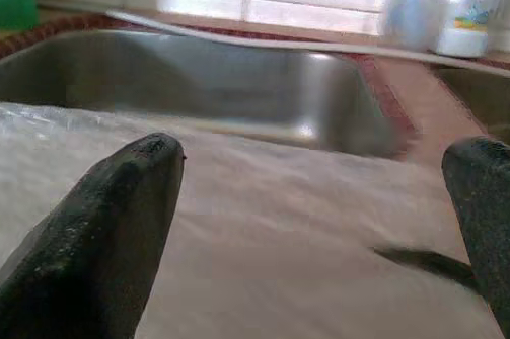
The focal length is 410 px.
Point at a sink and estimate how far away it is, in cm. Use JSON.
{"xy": [206, 88], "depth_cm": 59.4}
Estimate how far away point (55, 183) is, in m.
0.195
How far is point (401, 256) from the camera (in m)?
0.180
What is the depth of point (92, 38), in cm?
55.4
